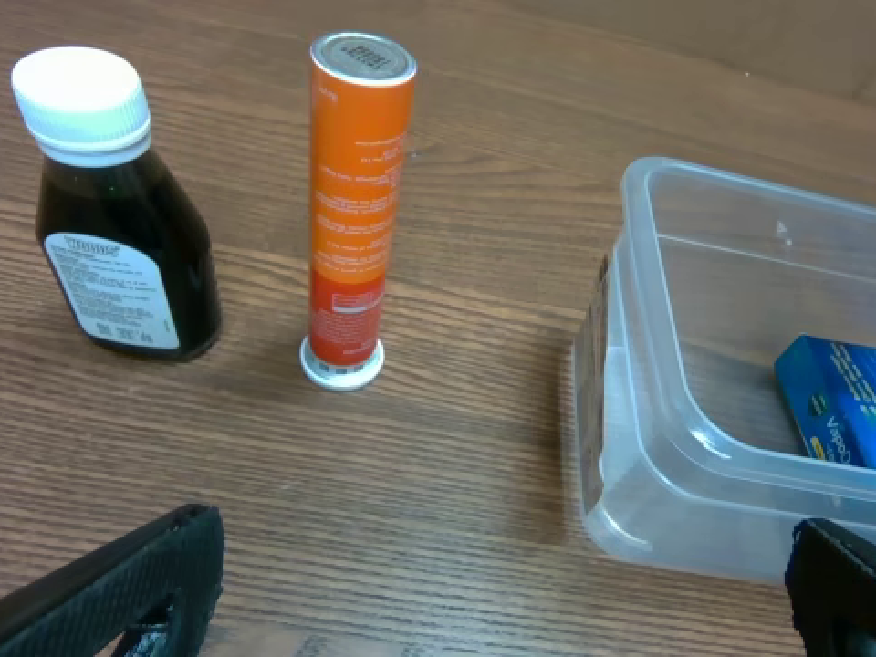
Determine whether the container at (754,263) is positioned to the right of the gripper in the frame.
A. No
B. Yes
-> B
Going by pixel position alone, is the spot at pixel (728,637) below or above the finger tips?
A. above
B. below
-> B
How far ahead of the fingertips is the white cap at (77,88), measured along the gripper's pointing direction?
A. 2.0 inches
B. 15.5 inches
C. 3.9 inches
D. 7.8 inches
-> C
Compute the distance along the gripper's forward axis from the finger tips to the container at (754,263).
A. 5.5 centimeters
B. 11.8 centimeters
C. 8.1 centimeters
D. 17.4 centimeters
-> D
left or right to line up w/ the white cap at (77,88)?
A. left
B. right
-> A
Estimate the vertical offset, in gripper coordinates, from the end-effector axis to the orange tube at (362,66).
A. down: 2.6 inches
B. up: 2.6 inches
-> B
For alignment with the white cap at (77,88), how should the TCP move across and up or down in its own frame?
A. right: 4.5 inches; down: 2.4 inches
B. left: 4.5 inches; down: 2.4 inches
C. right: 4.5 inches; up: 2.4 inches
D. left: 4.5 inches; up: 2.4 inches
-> D
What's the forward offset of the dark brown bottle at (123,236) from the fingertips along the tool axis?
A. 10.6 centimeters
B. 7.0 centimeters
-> A
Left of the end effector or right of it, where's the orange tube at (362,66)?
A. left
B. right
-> A
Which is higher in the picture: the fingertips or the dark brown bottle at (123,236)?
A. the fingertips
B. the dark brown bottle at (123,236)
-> B
